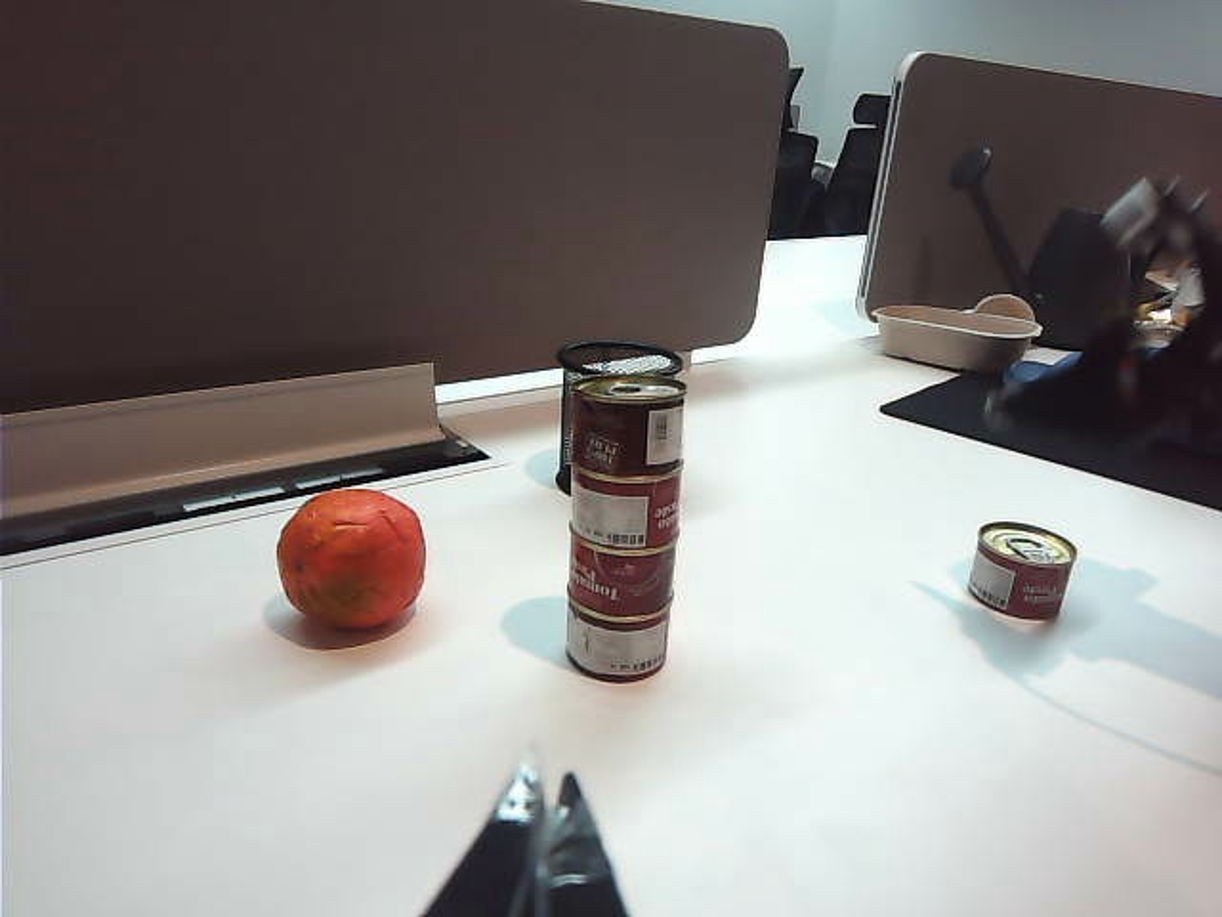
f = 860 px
How wide is the round orange-red fruit, for grasping purposes? Tell me briefly. The round orange-red fruit: about 7.0 cm.
The round orange-red fruit — depth? Tell me briefly. About 42.1 cm.
